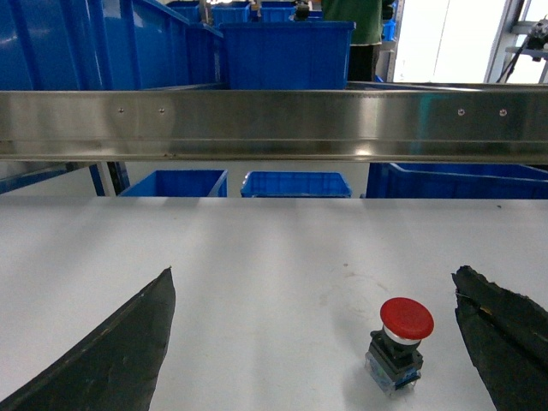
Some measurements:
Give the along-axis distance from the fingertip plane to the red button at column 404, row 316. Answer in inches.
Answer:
4.2 inches more.
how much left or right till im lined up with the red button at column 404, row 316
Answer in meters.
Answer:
0.082 meters right, roughly.
